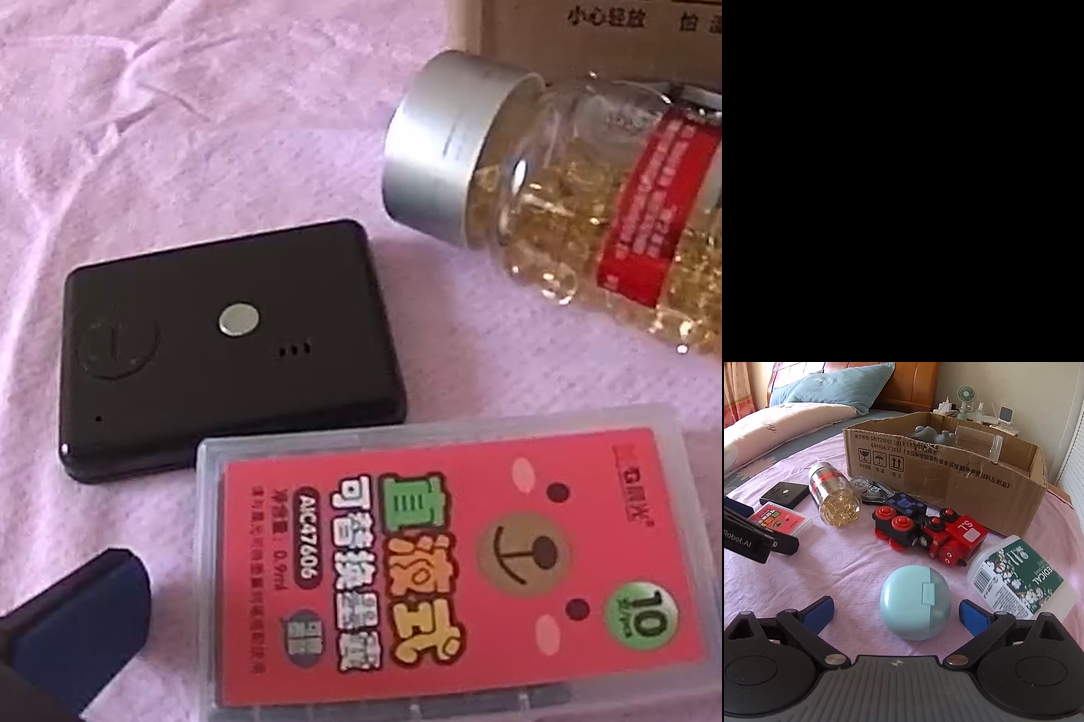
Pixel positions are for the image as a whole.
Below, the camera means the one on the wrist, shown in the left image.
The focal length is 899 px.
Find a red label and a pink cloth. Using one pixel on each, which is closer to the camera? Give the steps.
Red label: at (460, 571), depth ≈ 14.3 cm
Pink cloth: at (167, 23), depth ≈ 25.1 cm
Depths: 14.3 < 25.1
Closer to the camera: red label
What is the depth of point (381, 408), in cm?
16.6
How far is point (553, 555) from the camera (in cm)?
14.4
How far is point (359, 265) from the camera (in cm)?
18.3
